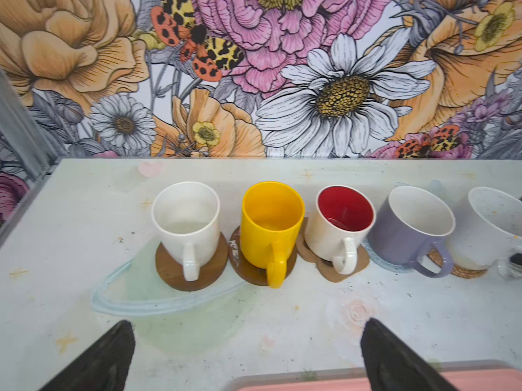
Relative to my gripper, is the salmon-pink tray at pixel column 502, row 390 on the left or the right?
right

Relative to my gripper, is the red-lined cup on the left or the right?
right

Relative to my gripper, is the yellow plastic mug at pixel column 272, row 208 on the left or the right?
right

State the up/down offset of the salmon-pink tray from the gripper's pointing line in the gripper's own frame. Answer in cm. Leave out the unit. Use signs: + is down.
22.2

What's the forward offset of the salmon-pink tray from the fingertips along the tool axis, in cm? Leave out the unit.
8.9

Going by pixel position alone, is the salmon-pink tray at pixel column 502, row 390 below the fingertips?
yes

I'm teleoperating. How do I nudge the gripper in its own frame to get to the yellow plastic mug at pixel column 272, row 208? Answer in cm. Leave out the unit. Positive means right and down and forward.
[3.9, 7.9, 25.1]

